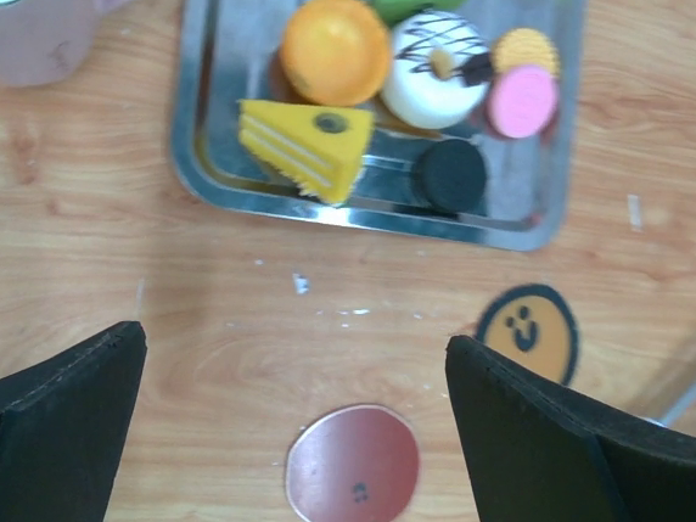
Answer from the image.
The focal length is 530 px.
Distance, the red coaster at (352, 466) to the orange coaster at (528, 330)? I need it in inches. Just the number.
5.9
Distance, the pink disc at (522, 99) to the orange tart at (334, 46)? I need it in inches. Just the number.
5.2
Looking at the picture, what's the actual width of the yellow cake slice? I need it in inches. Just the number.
1.8
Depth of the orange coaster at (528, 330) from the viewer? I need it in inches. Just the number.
13.9
